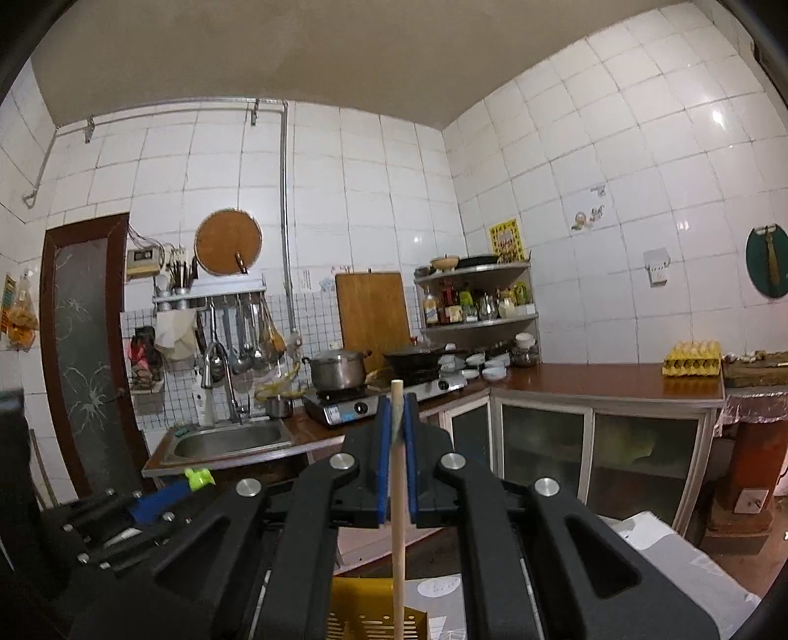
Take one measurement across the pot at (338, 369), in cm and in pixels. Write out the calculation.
Real size ≈ 17.4 cm
Opposite edges: (336, 349), (339, 390)
Apparent size = √((339 − 336)² + (390 − 349)²) = 41 px
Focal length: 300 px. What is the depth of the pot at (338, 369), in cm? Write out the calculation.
Distance = focal length × real size ÷ apparent size = 300 × 17.4 ÷ 41 = 127.3 cm
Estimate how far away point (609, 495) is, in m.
0.878
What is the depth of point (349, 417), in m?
1.103
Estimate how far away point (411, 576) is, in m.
0.958
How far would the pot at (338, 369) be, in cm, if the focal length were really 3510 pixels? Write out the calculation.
Distance = focal length × real size ÷ apparent size = 3510 × 17.4 ÷ 41 = 1489.6 cm
